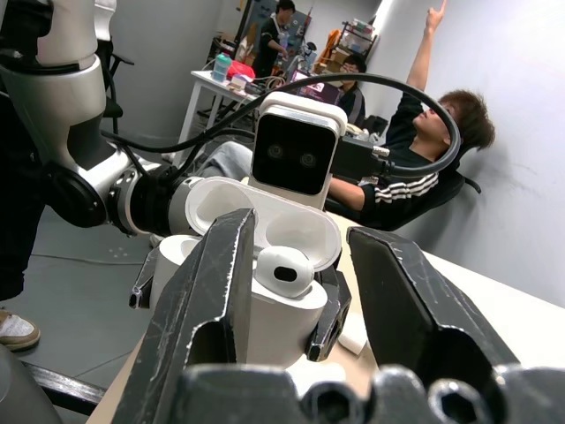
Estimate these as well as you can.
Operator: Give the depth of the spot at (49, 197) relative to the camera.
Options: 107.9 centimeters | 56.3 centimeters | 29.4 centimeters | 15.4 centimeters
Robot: 29.4 centimeters
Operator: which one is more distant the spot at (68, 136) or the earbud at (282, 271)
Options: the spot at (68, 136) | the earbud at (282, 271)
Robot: the spot at (68, 136)
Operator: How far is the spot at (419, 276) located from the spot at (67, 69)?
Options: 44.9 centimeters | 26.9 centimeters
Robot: 26.9 centimeters
